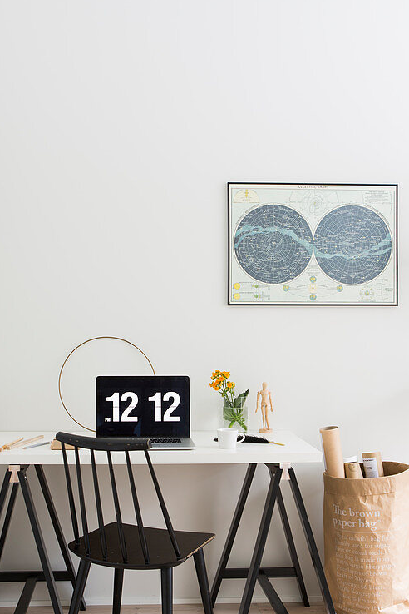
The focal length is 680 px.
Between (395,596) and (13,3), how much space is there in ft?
9.25

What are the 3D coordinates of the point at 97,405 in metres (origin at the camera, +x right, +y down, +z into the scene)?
(-0.40, 0.37, 2.54)

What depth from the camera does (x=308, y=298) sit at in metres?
2.89

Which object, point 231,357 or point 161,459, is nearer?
point 161,459

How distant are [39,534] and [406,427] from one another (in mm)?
1587

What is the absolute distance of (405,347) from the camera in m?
2.95

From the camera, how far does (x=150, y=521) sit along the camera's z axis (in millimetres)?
2854

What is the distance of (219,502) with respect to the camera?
9.44ft

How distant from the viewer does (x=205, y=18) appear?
2863 millimetres

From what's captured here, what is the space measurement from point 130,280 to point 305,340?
784 millimetres

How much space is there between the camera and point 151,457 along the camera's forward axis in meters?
2.39

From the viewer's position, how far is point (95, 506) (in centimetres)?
284

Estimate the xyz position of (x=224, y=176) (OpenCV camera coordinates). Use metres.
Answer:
(0.09, -0.55, 2.87)

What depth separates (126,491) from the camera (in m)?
2.84

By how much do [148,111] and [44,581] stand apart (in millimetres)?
2010

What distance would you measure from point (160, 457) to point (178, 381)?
0.31 meters

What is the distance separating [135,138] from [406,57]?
4.06 ft

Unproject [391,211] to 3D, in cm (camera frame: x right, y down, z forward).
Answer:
(80, -41, 293)

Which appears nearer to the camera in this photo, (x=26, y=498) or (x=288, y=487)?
(x=26, y=498)

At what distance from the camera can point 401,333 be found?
295 cm

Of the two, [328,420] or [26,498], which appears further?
[328,420]
